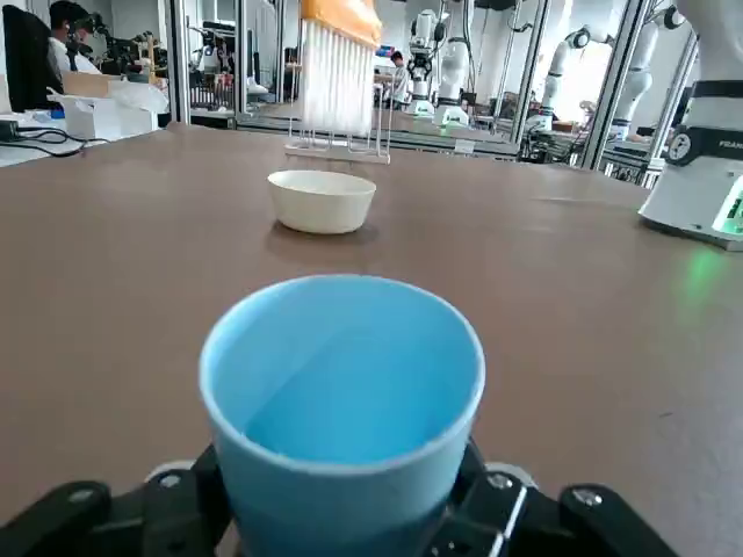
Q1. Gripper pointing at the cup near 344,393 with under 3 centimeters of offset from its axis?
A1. Yes.

